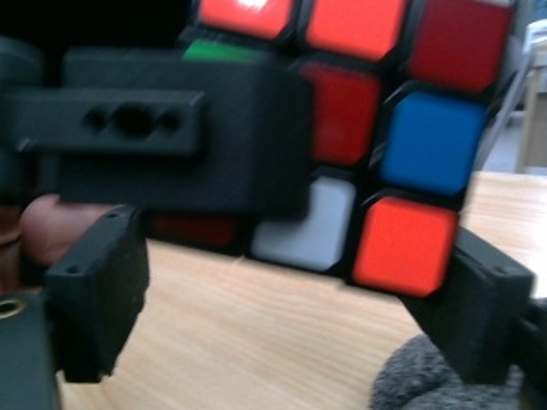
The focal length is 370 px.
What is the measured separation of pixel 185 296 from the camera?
287 mm

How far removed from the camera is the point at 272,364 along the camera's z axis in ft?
0.715

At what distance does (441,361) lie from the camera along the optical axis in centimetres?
15.9

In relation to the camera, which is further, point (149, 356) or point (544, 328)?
point (149, 356)

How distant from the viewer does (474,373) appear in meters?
0.082

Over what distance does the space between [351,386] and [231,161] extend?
19.0 centimetres

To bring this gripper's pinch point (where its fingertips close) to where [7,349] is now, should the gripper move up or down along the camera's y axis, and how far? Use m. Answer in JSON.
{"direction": "down", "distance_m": 0.018}

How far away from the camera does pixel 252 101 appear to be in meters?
0.045

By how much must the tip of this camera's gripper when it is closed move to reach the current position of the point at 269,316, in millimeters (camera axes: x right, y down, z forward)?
(-1, 71, 145)

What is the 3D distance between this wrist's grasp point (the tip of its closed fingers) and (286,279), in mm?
194

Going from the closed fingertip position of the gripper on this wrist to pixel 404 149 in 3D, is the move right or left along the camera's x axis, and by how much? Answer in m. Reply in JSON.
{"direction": "right", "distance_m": 0.021}

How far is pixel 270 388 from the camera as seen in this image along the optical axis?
0.662 ft

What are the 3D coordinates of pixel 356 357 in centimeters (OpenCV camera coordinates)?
(4.7, 8.8, 21.9)

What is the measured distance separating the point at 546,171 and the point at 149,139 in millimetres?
1679

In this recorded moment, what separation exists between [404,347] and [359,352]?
0.046 meters

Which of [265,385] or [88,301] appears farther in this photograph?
[265,385]

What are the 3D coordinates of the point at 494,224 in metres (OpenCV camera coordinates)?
(0.200, 0.018, 0.357)

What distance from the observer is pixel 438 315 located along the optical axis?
93mm

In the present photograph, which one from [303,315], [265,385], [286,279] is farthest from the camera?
[286,279]

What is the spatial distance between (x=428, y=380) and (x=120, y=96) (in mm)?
164

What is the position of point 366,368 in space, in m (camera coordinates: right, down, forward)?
(0.051, 0.091, 0.212)

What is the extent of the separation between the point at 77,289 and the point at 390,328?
210 mm

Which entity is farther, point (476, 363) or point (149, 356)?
point (149, 356)

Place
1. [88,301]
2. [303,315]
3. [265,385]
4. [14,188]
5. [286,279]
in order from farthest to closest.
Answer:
[286,279] > [303,315] > [265,385] > [88,301] > [14,188]

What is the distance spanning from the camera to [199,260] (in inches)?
13.33

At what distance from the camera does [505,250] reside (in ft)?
1.031
